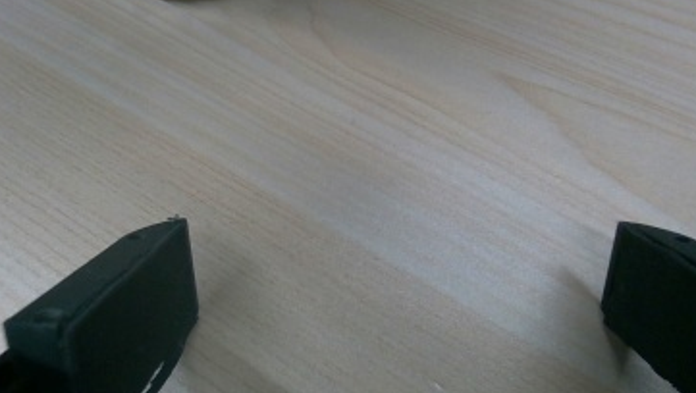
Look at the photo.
In this photo, of point (299, 35) and point (648, 372), the one closer to the camera is point (648, 372).
From the camera's viewpoint, the closer of point (434, 66) and point (201, 390) is point (201, 390).
The straight-line distance between point (201, 390) and point (108, 108) is 9cm.
